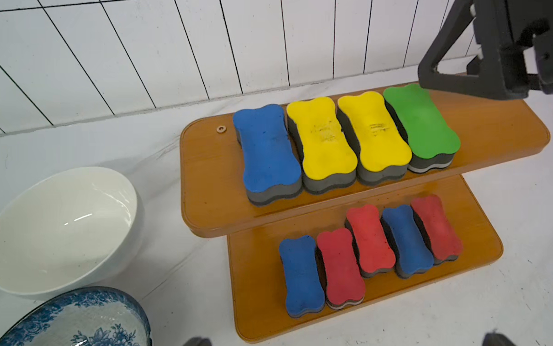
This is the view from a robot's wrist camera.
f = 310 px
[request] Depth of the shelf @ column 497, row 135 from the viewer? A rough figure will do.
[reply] 218 millimetres
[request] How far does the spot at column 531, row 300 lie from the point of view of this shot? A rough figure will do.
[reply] 274 millimetres
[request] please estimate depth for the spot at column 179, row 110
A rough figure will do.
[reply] 485 millimetres
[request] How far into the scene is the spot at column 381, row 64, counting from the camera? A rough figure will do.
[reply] 525 millimetres
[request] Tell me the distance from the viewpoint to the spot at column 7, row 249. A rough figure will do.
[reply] 324 millimetres
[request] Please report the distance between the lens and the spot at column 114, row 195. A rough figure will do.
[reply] 358 millimetres
